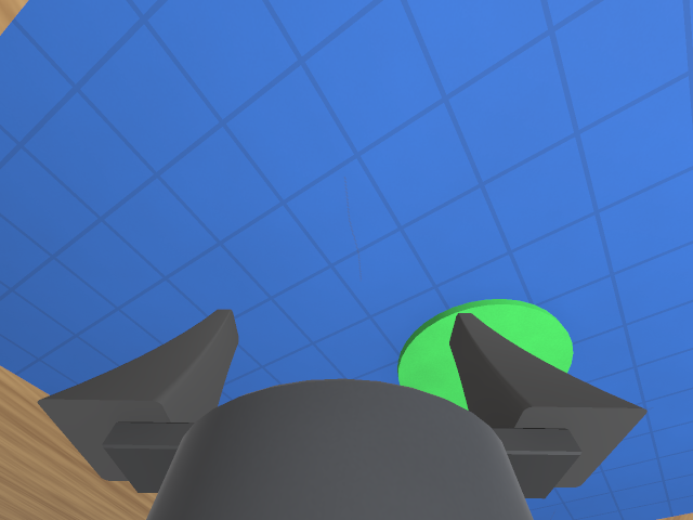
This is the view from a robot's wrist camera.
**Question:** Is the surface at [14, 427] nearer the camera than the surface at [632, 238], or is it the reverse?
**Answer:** That would be the surface at [632, 238].

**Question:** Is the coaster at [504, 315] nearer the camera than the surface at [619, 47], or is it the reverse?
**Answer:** That would be the surface at [619, 47].

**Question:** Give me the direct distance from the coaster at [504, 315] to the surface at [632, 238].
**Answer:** I'd say 5.9 cm.

